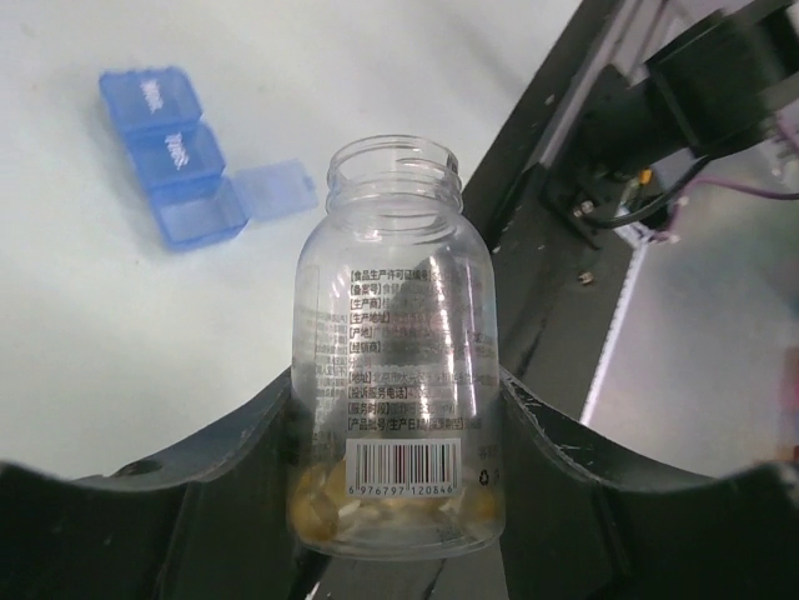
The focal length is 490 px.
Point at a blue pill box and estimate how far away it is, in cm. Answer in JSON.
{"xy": [147, 100], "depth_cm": 22.4}
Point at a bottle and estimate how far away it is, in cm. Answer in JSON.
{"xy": [397, 478], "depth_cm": 9.6}
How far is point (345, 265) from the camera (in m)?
0.108
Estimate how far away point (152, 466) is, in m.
0.074
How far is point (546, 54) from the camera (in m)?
0.431
